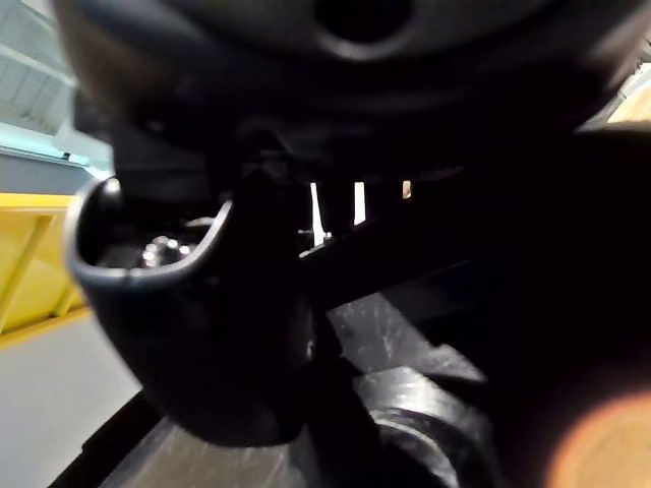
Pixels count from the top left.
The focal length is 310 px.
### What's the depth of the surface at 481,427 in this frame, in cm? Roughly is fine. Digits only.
8

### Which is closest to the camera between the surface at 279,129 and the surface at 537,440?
surface at 279,129

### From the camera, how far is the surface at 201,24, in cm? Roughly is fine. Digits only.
4

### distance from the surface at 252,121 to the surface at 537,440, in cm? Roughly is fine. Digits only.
11

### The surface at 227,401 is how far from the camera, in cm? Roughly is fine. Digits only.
5

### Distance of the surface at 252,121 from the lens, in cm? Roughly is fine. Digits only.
5

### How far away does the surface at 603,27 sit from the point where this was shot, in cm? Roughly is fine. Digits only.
4

